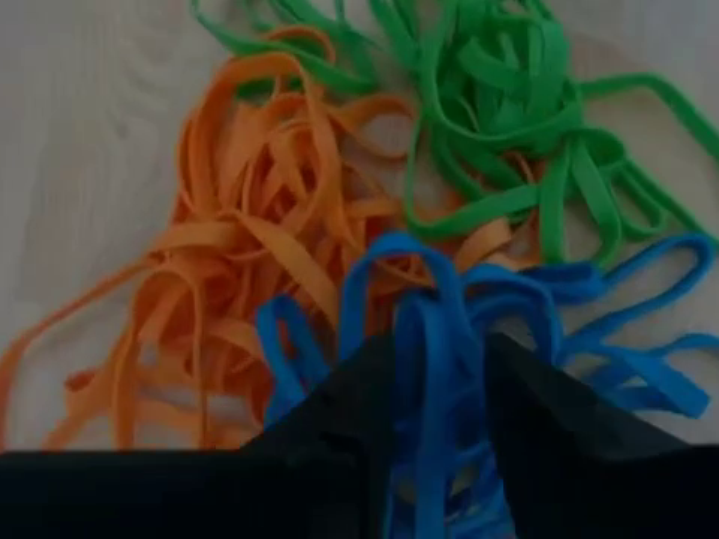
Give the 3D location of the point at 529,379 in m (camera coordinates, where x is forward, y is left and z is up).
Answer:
(0.077, -0.028, -0.018)

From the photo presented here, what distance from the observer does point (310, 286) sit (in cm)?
11.8

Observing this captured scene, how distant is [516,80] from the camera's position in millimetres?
126

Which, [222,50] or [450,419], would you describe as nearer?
[450,419]

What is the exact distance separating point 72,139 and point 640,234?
182 millimetres

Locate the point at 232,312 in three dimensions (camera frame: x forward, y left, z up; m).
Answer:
(0.128, 0.032, -0.011)

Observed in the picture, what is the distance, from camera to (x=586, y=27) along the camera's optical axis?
0.15 m

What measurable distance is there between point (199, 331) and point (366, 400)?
0.07m

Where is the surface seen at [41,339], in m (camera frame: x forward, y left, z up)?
(0.154, 0.097, -0.021)

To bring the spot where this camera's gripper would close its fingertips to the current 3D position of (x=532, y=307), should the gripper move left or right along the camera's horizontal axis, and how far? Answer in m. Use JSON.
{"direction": "right", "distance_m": 0.026}

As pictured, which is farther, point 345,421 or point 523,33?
point 523,33

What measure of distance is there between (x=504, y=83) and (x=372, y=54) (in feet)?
0.16

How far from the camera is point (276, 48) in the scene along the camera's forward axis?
0.15m

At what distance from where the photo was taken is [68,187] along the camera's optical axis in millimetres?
164

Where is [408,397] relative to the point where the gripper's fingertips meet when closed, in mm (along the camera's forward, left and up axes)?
(1, 6, -10)

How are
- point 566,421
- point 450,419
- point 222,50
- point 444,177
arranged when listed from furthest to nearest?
point 222,50, point 444,177, point 450,419, point 566,421

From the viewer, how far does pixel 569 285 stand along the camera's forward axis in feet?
0.41

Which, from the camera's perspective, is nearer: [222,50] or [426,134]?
[426,134]

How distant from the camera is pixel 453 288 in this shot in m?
0.11

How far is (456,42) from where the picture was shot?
132mm

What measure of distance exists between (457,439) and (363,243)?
2.09 inches

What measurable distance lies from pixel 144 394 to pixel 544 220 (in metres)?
0.12

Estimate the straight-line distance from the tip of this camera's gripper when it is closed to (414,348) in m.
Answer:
0.005

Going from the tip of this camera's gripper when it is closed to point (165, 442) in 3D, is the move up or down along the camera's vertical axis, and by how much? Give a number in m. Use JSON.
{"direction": "down", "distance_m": 0.030}

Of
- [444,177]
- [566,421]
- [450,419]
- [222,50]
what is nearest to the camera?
[566,421]

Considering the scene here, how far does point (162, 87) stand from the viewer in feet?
0.55

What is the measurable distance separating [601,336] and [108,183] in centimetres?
15.8
